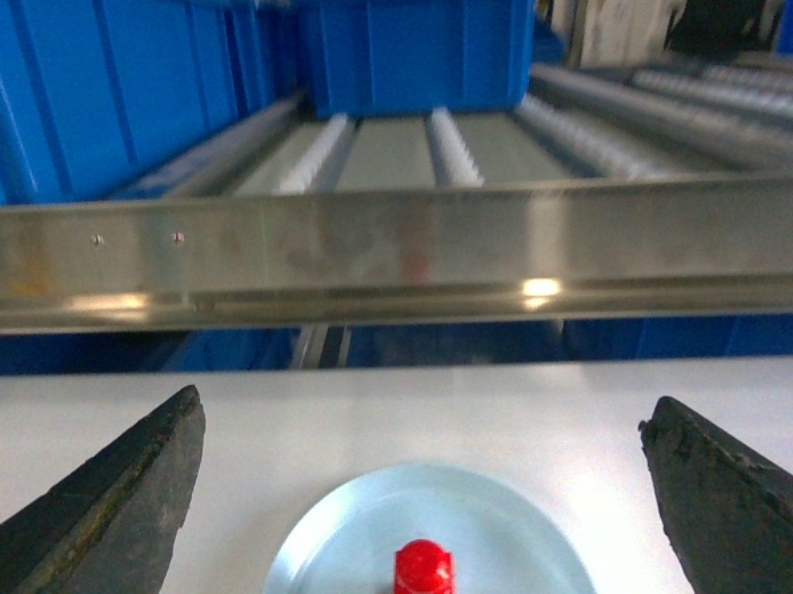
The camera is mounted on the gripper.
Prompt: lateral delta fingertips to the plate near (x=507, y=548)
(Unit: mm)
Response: Should be 70 millimetres to the right.

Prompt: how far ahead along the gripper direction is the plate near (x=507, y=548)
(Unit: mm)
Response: Around 124 millimetres forward.

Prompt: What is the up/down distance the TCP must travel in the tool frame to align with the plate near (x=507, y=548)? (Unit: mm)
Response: It's 230 millimetres down.

